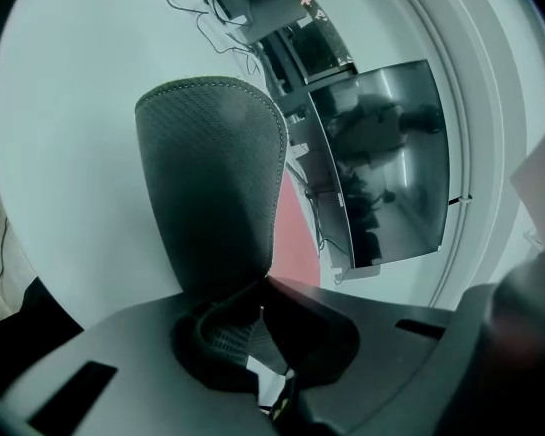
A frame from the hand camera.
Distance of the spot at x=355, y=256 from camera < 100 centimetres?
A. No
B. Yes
B
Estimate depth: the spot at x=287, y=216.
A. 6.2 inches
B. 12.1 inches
B
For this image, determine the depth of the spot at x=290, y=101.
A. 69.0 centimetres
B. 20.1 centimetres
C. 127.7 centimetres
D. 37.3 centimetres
A
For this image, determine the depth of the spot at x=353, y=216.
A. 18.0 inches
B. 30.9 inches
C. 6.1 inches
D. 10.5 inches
A
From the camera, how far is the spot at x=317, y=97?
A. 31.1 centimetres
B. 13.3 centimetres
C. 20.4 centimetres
A
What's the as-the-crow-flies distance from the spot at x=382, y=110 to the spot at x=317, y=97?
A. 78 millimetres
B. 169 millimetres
B
